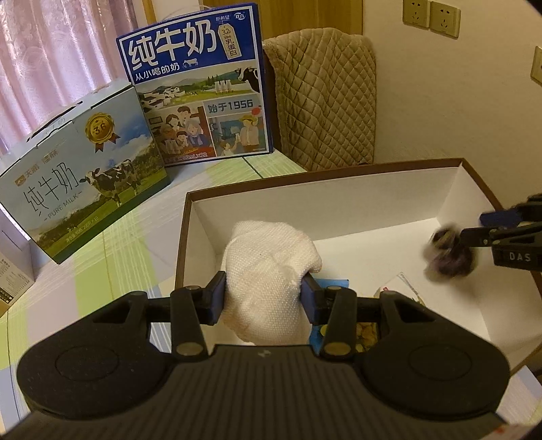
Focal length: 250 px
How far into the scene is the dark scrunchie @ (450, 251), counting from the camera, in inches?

Roughly 9 inches.

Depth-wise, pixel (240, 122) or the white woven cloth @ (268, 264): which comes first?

The white woven cloth @ (268, 264).

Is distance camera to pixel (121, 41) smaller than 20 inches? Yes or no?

Yes.

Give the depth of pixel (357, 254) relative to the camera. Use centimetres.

Roughly 31 centimetres.

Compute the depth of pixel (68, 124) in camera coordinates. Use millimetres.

Roughly 255 millimetres.

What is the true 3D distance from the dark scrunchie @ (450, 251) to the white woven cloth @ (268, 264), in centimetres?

Roughly 24 centimetres.

